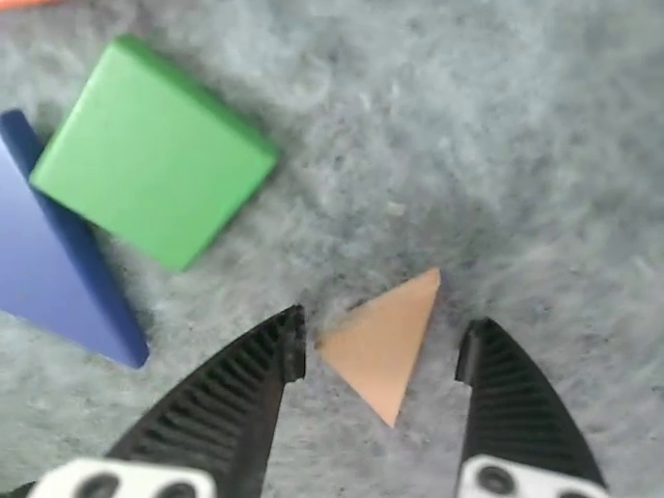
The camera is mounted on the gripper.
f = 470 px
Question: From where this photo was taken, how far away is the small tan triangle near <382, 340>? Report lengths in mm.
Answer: Depth: 117 mm.

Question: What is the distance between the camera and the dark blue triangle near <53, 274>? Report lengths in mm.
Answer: About 109 mm from the camera.

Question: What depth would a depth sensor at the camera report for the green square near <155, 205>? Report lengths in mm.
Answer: I'd estimate 98 mm.

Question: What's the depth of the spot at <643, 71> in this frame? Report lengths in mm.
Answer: About 89 mm from the camera.

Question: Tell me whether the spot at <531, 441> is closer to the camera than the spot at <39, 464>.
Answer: yes

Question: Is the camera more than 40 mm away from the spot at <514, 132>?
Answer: yes

